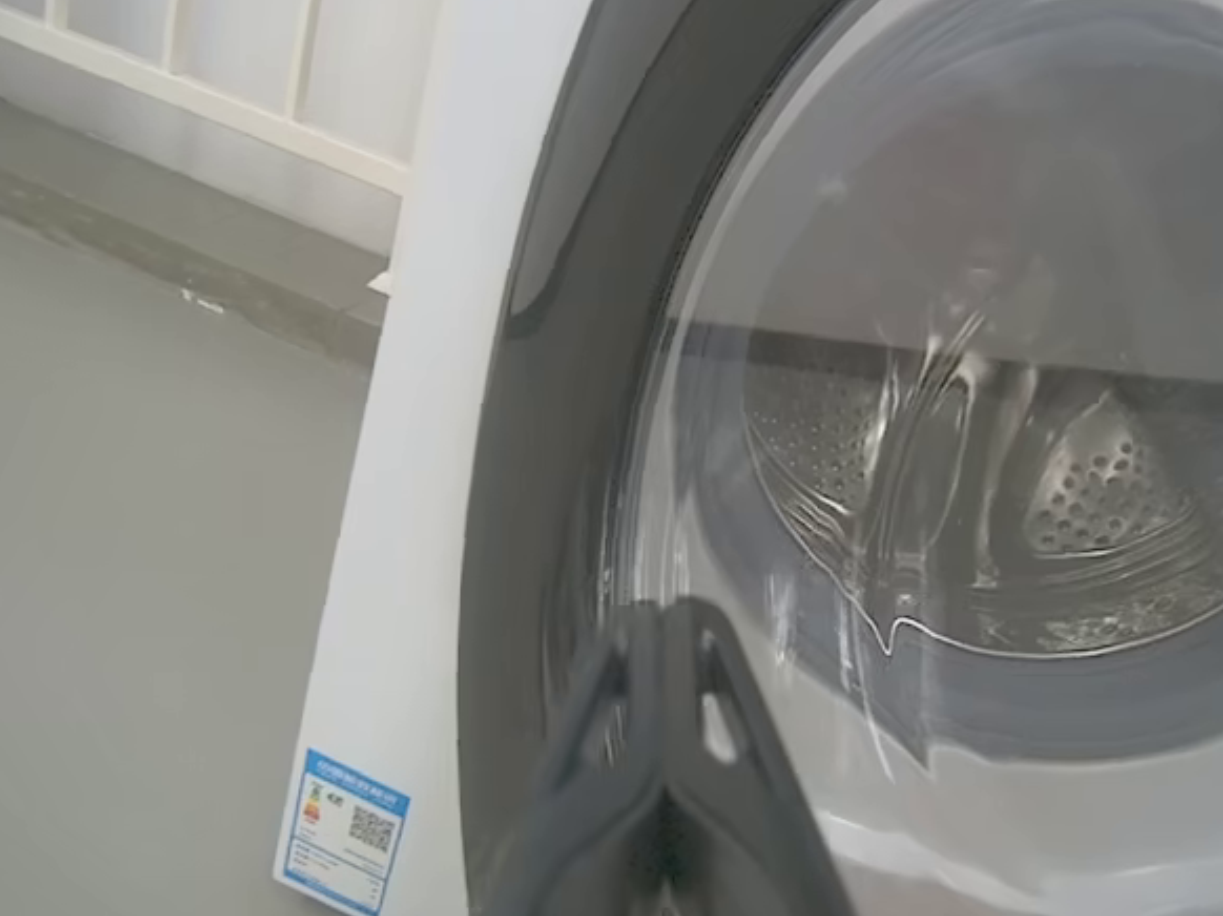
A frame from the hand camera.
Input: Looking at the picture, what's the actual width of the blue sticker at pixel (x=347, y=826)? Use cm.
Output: 7 centimeters
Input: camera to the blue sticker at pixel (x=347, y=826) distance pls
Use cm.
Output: 60 centimeters
